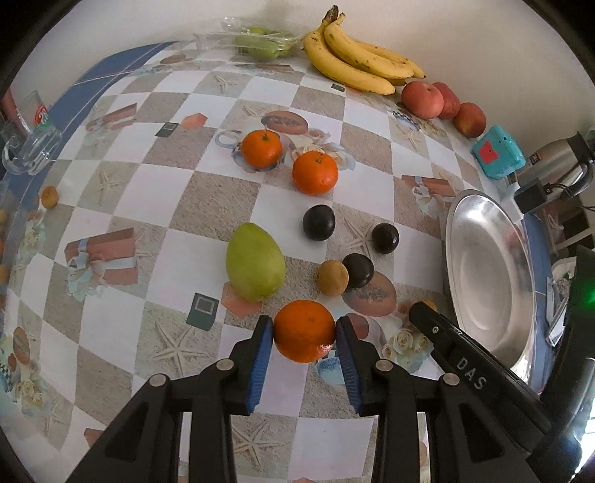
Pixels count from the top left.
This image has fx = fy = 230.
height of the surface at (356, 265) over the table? 0.016 meters
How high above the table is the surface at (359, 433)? 0.000 meters
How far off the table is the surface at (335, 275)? 0.021 meters
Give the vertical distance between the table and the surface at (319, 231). 0.016 meters
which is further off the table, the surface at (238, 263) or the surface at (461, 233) The surface at (238, 263)
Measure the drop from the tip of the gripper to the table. 0.039 meters
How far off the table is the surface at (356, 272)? 0.015 meters
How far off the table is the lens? 0.171 meters
